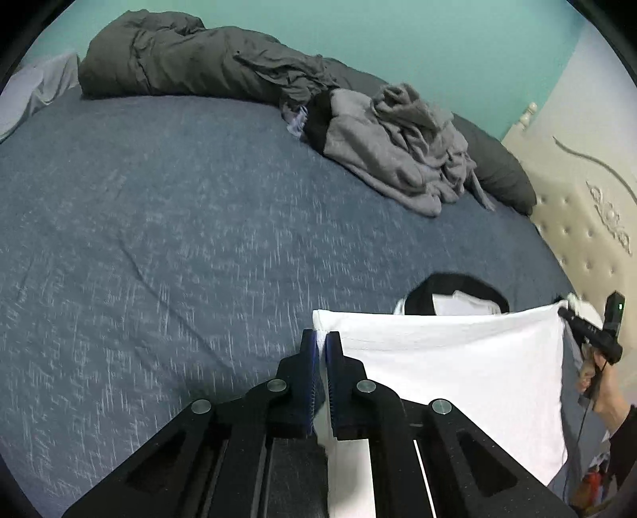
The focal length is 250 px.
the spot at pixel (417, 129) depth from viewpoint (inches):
15.4
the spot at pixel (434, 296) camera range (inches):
10.4
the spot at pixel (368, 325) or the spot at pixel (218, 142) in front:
spot at pixel (368, 325)
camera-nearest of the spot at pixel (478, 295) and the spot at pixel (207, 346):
spot at pixel (207, 346)
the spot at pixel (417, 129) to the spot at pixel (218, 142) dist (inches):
14.2
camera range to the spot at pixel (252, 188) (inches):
11.0
